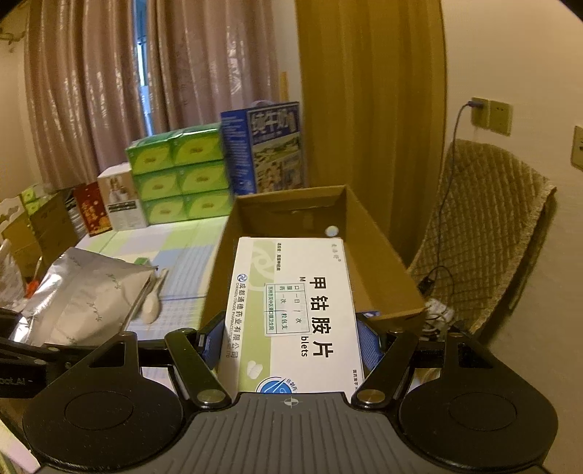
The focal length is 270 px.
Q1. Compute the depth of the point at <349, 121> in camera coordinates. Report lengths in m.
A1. 0.74

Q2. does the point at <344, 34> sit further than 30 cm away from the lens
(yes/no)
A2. Yes

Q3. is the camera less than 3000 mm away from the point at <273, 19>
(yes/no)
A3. Yes

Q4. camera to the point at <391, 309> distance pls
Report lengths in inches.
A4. 12

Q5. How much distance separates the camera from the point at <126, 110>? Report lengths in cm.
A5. 126

